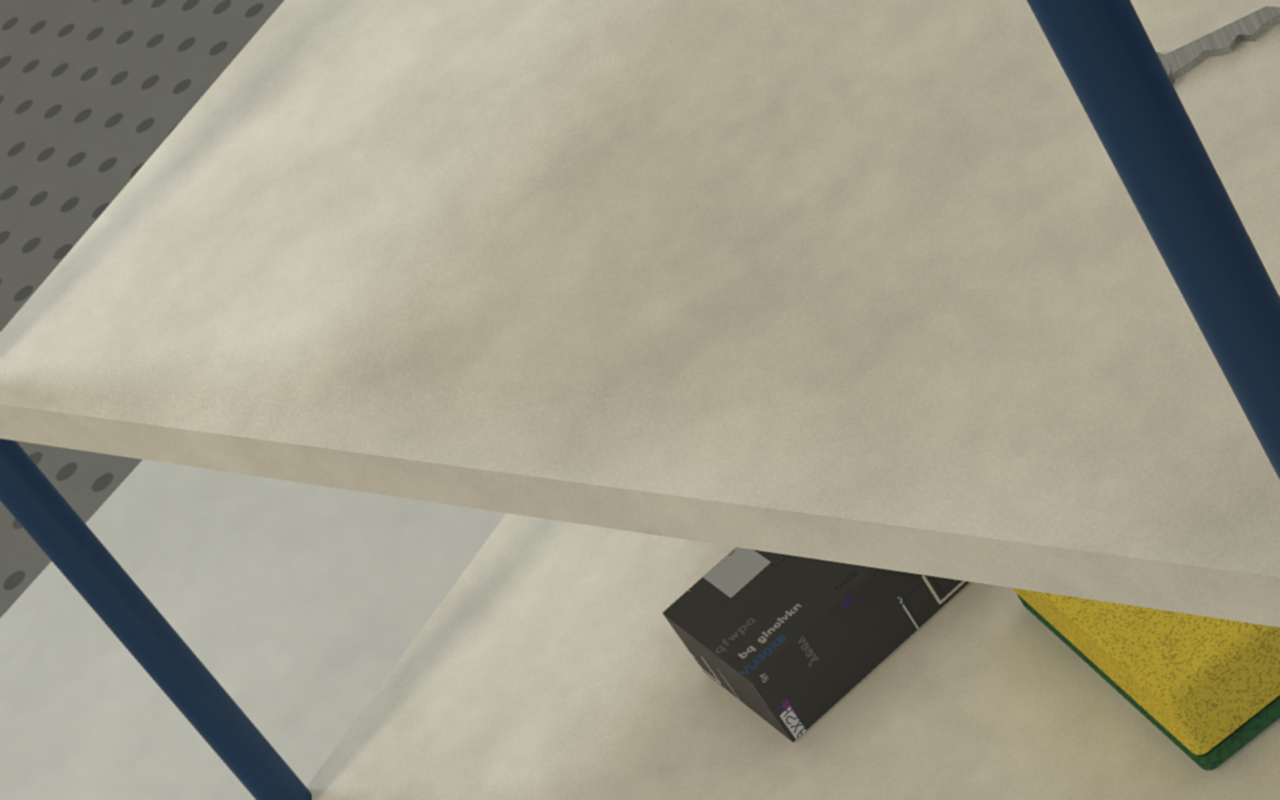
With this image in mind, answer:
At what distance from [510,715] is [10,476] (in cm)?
18.5

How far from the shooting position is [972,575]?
28.29 inches

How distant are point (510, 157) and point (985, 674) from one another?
0.211m

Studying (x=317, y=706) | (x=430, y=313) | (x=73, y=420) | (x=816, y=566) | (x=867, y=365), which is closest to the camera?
(x=867, y=365)

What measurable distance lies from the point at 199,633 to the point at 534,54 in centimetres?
35.0

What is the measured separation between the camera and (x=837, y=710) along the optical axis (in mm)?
990

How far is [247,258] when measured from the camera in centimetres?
94.7

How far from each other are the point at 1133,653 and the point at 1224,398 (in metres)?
0.213

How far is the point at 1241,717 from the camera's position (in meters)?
0.893

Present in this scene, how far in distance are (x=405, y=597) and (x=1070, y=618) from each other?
31.9 centimetres

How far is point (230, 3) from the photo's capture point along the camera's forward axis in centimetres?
319.1

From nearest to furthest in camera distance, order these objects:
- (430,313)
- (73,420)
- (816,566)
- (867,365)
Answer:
(867,365), (430,313), (73,420), (816,566)

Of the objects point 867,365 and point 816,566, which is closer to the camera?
point 867,365

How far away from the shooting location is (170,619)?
123.1cm

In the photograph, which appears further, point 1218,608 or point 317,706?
point 317,706

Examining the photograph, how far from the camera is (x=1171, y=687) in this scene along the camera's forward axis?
2.895 feet

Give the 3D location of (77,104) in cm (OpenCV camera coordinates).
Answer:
(-54.9, -28.9, 319.5)

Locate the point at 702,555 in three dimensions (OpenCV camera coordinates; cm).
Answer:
(2.1, 5.1, 107.5)

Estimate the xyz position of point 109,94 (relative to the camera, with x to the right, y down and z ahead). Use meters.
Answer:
(-0.515, -0.297, 3.176)

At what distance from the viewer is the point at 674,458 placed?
0.777m

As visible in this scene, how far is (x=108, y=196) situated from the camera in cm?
302.2

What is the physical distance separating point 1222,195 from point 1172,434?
0.133m

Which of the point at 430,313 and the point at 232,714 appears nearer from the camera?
the point at 430,313
